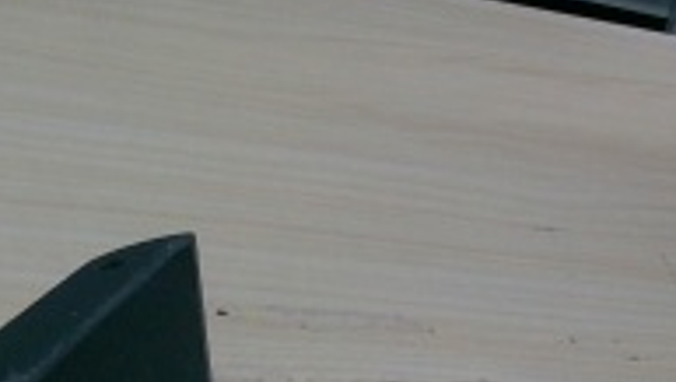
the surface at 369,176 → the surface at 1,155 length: 119 mm
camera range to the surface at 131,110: 302 mm
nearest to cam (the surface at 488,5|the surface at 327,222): the surface at 327,222
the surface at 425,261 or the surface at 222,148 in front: the surface at 425,261
